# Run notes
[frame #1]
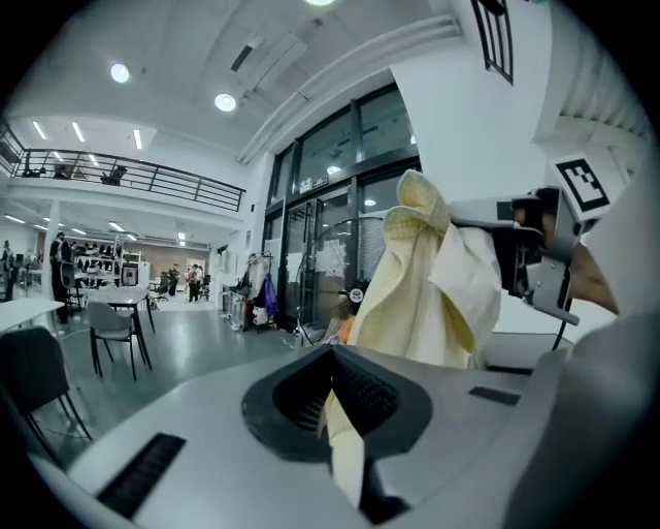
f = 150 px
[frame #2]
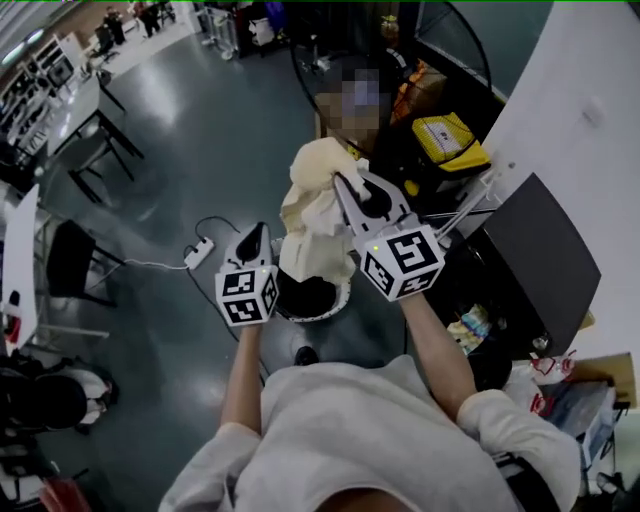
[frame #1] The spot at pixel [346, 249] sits 2.13 metres from the camera.
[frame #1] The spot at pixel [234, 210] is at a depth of 4.48 metres.
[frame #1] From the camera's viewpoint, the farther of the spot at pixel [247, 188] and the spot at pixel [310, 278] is the spot at pixel [247, 188].
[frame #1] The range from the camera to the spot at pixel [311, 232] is 2.65 metres.
